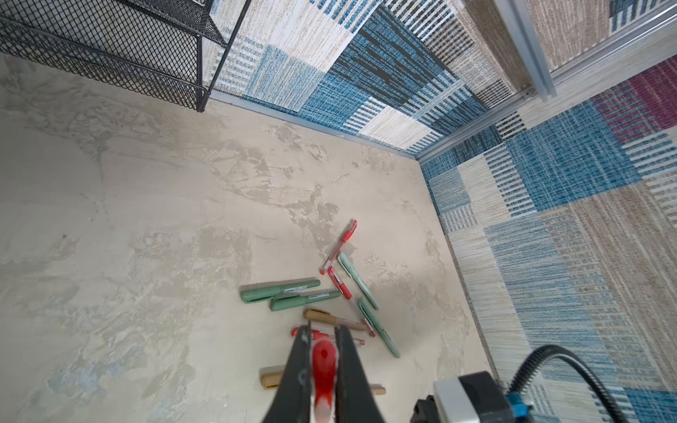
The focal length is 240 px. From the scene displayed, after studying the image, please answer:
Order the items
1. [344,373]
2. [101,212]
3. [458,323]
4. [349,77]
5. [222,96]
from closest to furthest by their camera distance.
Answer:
[344,373] < [101,212] < [222,96] < [349,77] < [458,323]

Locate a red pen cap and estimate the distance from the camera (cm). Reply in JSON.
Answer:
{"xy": [323, 366], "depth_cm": 7.0}

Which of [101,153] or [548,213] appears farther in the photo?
[548,213]

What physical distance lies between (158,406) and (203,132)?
0.334 metres

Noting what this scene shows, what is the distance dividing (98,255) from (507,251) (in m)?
0.919

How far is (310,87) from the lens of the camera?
50.4 cm

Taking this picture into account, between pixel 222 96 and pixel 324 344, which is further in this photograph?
pixel 222 96

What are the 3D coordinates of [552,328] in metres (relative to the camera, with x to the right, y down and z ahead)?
(0.607, 0.308, 0.630)

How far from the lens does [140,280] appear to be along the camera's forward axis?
0.269 m

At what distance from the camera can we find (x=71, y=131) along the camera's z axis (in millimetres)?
277

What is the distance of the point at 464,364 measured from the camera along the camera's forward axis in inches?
24.06

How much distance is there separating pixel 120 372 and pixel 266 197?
0.263 meters

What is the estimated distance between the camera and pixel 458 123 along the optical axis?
0.780m

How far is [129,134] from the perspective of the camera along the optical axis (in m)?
0.314

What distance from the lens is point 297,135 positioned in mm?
514

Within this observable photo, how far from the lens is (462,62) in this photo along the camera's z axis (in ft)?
1.778

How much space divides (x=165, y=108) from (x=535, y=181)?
0.895 m

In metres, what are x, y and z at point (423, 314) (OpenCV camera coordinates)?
(0.239, 0.250, 0.576)

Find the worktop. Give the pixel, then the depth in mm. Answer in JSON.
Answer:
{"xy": [146, 219], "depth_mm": 293}
